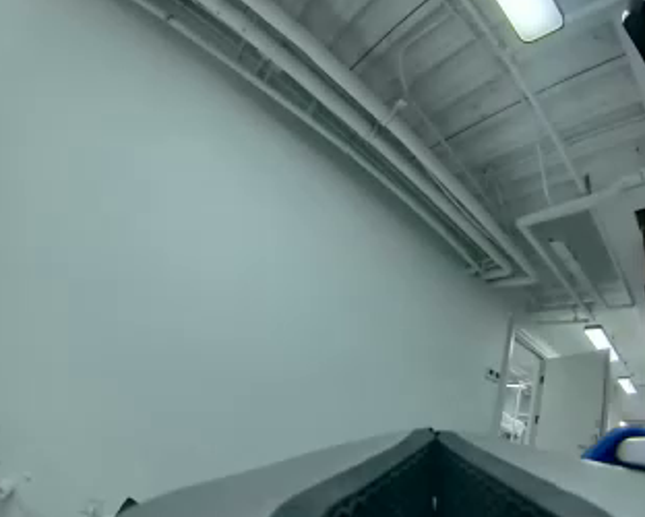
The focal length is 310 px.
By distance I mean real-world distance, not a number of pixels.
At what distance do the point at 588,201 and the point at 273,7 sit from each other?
194.0 cm

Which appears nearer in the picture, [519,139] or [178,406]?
[178,406]

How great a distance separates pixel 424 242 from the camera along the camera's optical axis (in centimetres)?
220.0

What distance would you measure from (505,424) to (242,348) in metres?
2.91

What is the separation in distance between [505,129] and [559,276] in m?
1.33

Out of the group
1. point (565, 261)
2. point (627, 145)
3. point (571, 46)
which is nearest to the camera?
point (571, 46)

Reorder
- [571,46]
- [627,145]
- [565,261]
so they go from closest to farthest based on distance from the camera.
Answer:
1. [571,46]
2. [627,145]
3. [565,261]

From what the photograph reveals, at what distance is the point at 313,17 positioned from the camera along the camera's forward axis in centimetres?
154.6

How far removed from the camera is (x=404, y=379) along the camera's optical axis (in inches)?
72.97

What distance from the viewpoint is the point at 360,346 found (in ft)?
5.75

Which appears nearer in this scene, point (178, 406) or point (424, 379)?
point (178, 406)

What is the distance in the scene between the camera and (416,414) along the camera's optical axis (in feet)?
6.02

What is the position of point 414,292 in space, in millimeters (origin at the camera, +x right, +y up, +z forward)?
(614, -233, 2048)

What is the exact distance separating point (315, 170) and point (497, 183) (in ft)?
4.07

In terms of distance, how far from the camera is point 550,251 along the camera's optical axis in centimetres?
190.8

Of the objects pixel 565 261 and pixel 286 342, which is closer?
pixel 286 342

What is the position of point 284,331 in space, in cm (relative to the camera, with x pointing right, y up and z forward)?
(-19.5, -35.7, 156.6)

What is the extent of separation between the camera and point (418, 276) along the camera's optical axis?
2.10 meters

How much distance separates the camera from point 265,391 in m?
1.45

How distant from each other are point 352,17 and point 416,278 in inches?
64.23

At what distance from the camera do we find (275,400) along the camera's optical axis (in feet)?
4.80

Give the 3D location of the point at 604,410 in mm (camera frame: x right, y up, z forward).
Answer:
(2507, -1449, 1886)

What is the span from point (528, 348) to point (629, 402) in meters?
3.30
